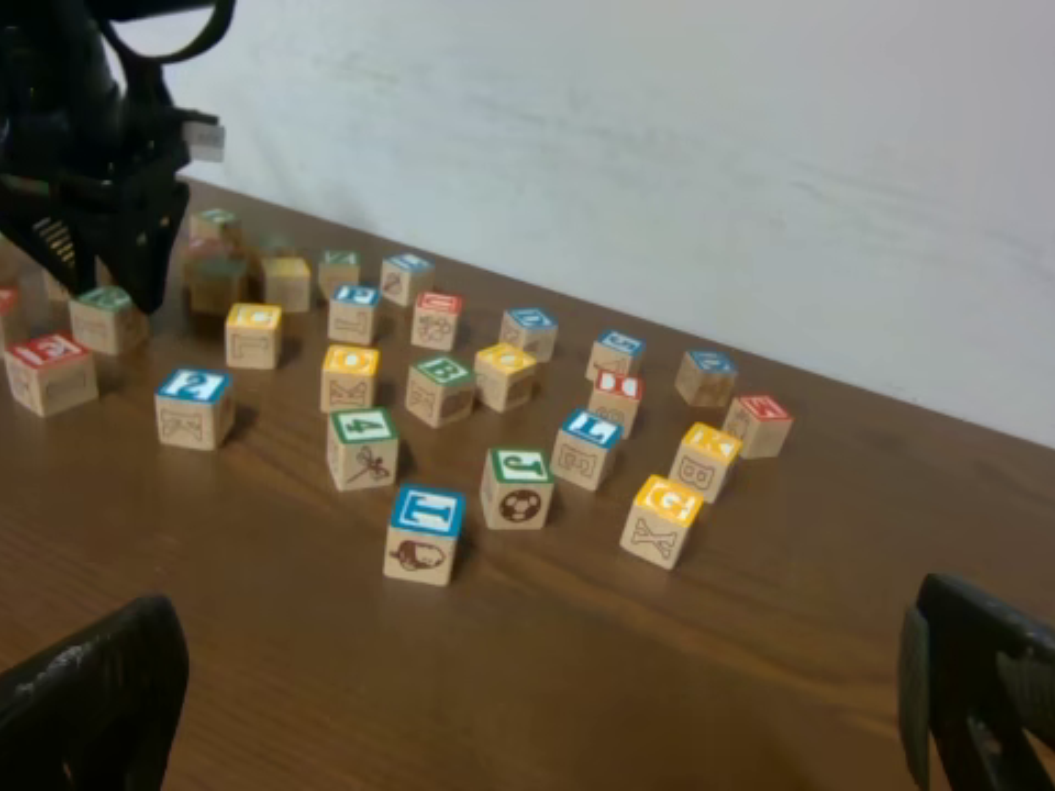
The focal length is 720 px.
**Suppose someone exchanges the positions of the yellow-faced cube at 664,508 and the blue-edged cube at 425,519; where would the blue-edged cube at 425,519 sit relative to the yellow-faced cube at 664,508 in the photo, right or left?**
right

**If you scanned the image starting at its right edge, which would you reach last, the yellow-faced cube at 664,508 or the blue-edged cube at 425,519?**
the blue-edged cube

